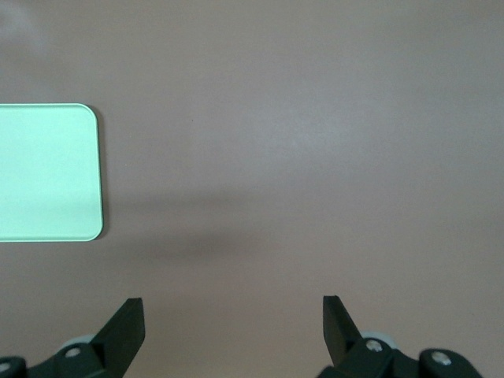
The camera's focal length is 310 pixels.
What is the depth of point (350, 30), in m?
0.565
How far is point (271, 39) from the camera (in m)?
0.567
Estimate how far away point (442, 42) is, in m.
0.566
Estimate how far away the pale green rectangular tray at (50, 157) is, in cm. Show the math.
Actual size ≈ 26.5 cm
Edges: (51, 104), (51, 240)
Apparent size = 240 − 104 = 136 px
Distance = focal length × actual size / apparent size = 310 × 26.5 / 136 = 60.4 cm
